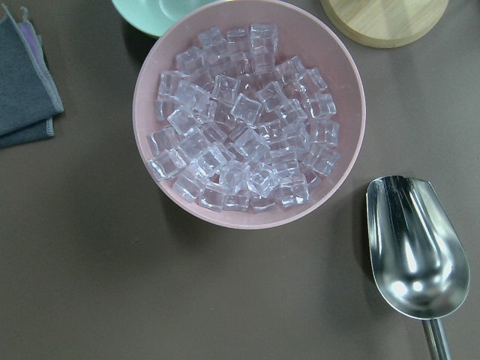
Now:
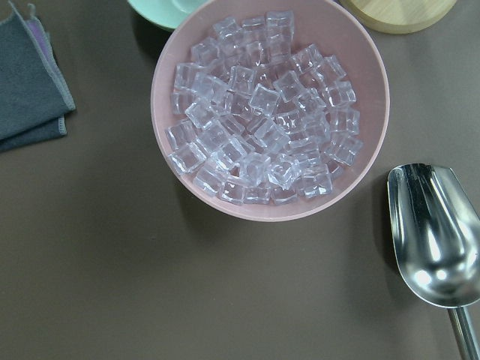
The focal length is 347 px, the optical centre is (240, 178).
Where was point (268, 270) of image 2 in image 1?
[247, 276]
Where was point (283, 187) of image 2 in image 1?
[261, 196]
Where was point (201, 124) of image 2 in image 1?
[182, 131]
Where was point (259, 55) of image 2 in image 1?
[243, 65]
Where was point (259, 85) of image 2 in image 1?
[241, 95]
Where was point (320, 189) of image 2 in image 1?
[297, 198]
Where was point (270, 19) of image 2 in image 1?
[254, 31]
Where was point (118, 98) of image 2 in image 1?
[106, 102]
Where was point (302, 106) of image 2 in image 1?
[284, 117]
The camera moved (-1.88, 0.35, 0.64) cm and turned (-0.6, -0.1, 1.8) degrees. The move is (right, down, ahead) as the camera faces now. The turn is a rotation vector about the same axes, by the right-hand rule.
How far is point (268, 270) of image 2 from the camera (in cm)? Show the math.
Same point in image 1: (247, 276)
Lens distortion: small
Without the rotation = (247, 276) rotated by (0.6, 0.1, -1.8) degrees = (251, 272)
Parallax in x = 251 - 268 = -17 px
Pixels from centre = 251 - 240 = 11 px
Depth = (focal length * move right - pixels from centre * move ahead) / parallax = (347 * (-1.88) - 11 * 0.64) / (-17) = (-652.36 - 7.04) / (-17) = -659.4 / (-17) = 38.8 cm
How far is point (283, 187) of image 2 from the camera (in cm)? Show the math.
Same point in image 1: (261, 196)
Lens distortion: small
Without the rotation = (261, 196) rotated by (0.6, 0.1, -1.8) degrees = (262, 192)
Parallax in x = 262 - 283 = -21 px
Pixels from centre = 262 - 240 = 22 px
Depth = (focal length * move right - pixels from centre * move ahead) / parallax = (347 * (-1.88) - 22 * 0.64) / (-21) = (-652.36 - 14.08) / (-21) = -666.44 / (-21) = 31.7 cm
